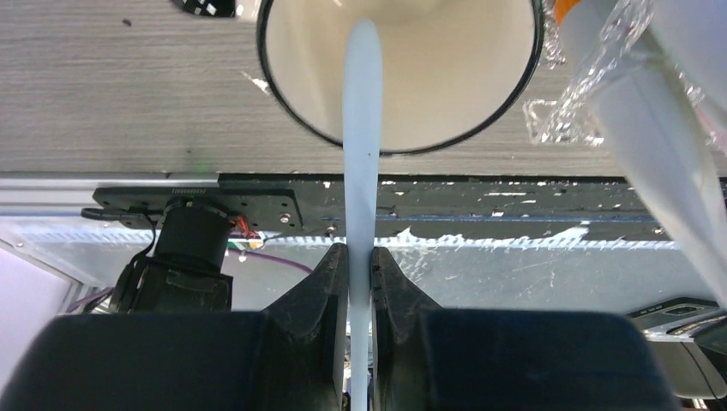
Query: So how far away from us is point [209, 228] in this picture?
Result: 0.350 m
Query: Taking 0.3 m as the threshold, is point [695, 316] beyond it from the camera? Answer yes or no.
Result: yes
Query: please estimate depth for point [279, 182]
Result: 0.347 m
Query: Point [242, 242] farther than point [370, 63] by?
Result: 0.334 m
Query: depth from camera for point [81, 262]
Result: 0.517 m
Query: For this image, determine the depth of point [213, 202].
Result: 0.360 m
